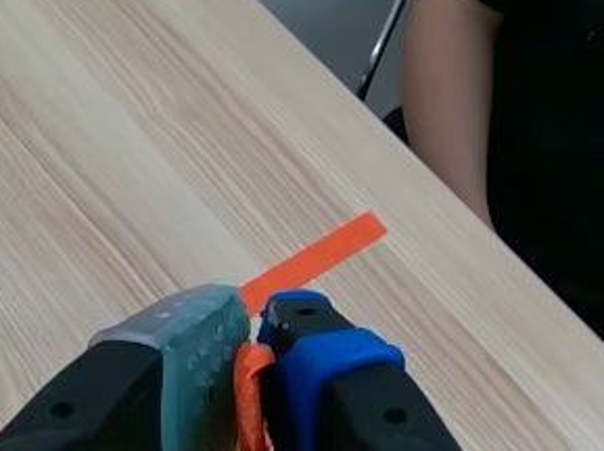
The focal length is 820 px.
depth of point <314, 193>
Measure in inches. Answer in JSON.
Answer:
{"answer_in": 21.3}
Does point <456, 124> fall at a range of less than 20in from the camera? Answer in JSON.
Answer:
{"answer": false}
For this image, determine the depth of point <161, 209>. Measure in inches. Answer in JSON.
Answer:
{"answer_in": 20.0}
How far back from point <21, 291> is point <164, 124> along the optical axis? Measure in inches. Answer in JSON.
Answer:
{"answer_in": 3.6}
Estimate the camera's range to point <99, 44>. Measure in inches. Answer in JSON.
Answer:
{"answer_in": 22.7}
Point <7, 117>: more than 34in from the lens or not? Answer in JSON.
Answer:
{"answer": false}
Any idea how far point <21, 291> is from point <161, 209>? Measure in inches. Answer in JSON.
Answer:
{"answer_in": 3.8}
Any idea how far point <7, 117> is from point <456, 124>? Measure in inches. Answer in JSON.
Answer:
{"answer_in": 14.2}
